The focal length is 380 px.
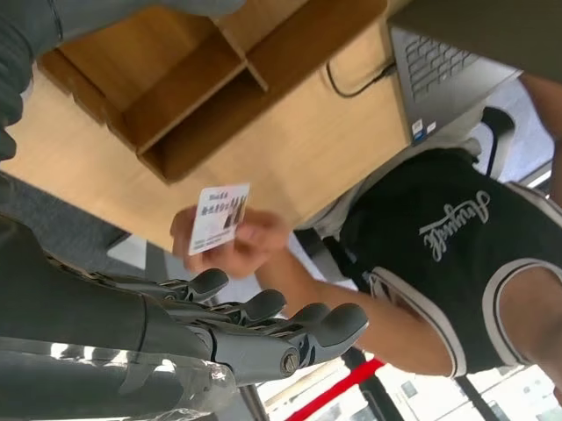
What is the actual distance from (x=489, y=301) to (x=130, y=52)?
2.451ft

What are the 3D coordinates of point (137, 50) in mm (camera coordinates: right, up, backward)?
(-104, 116, -269)

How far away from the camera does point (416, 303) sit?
753 millimetres

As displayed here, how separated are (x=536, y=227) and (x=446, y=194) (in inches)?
6.99

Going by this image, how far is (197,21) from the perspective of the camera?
26.9 cm

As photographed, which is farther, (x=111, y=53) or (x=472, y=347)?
(x=472, y=347)

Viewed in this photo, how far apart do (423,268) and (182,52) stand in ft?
2.238

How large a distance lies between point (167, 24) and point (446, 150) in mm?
810

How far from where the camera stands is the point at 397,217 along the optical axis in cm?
86.1

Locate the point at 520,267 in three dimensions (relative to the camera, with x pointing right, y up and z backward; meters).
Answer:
(0.458, -0.109, -0.735)

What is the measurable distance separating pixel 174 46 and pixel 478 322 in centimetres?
72.9

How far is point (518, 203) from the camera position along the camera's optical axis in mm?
786

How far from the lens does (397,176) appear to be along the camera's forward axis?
898 mm

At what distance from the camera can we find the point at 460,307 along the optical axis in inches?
29.36

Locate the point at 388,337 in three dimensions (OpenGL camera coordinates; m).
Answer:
(0.196, -0.233, -0.695)

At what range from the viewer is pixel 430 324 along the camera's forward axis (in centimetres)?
73.4

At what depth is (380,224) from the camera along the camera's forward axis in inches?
34.74

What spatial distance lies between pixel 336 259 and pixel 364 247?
15.3cm

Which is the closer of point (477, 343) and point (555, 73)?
point (555, 73)

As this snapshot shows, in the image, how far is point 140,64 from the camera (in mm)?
274

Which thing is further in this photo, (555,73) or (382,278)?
(382,278)
